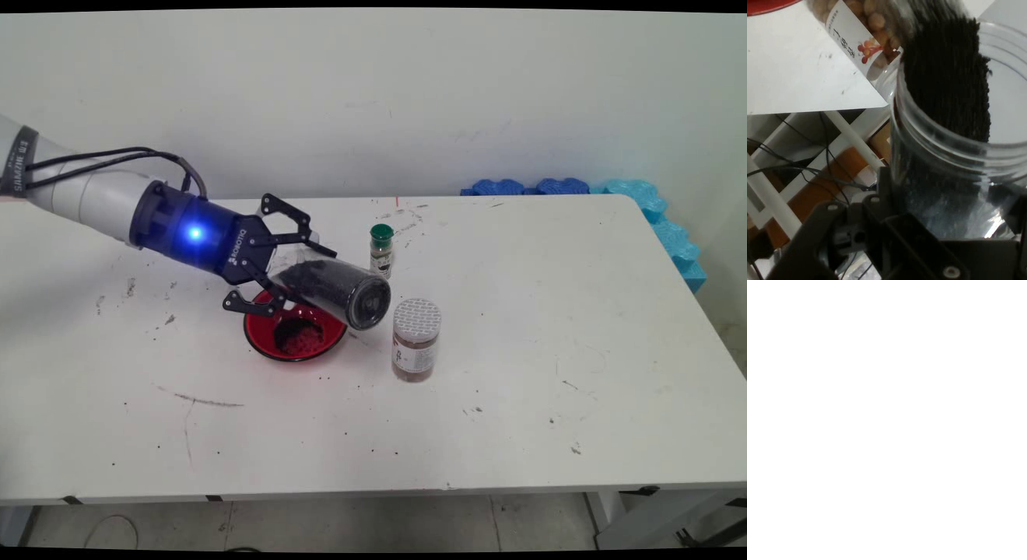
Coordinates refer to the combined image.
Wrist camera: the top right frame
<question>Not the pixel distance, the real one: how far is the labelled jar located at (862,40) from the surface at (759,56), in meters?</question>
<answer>approx. 0.114 m</answer>
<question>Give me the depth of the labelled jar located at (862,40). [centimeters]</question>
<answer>approx. 29.9 cm</answer>
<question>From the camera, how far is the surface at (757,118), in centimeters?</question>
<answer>approx. 154.3 cm</answer>
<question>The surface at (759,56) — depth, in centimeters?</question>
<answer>approx. 34.7 cm</answer>
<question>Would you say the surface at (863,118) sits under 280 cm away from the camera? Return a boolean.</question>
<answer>true</answer>
